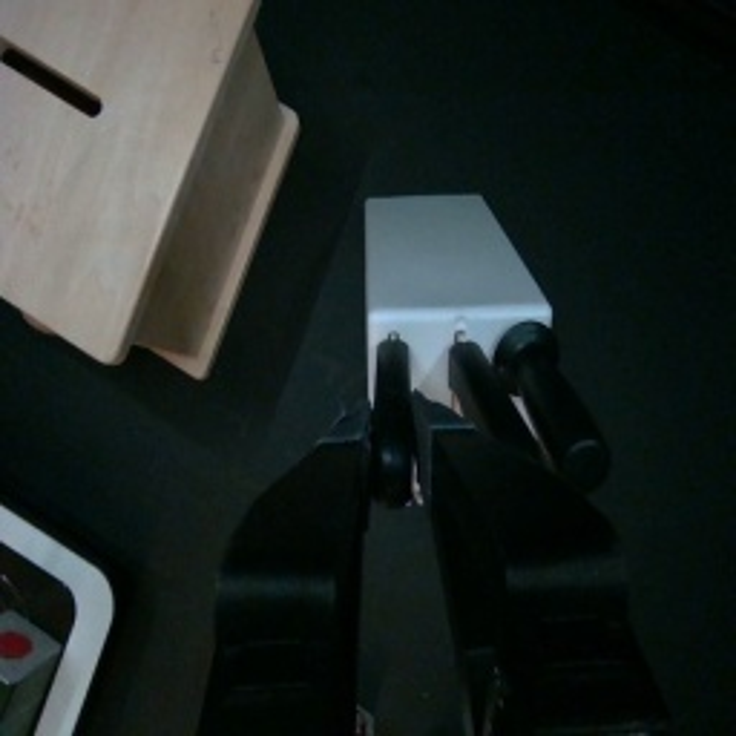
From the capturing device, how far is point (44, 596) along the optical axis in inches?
10.58

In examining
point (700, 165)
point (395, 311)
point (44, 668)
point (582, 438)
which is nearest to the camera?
point (582, 438)

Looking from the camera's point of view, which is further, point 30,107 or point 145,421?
point 145,421

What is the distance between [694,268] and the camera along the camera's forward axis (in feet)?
0.991

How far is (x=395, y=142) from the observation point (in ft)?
1.033

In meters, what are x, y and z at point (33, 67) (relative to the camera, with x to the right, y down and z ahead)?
(-0.159, -0.107, 0.212)

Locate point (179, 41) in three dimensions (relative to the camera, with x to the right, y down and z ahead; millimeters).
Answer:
(-85, -112, 203)

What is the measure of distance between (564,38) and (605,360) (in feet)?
0.564

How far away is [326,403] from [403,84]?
17.7 centimetres

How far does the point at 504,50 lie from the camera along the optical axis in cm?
31.6

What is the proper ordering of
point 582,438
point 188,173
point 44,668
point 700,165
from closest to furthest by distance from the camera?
point 582,438 → point 188,173 → point 44,668 → point 700,165

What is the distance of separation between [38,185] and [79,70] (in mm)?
43

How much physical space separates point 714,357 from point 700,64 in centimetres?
15.3

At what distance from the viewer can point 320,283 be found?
0.310 m

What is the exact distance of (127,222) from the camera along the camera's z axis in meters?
0.200

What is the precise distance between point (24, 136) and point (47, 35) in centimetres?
3.7

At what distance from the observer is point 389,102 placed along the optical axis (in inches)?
12.47

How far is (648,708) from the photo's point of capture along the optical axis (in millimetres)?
62

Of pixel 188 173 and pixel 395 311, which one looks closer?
pixel 395 311

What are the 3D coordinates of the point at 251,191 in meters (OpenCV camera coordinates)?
(-0.075, -0.086, 0.291)

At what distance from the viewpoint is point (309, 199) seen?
314 millimetres

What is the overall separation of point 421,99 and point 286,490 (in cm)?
28.1

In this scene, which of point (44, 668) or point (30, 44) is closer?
point (30, 44)
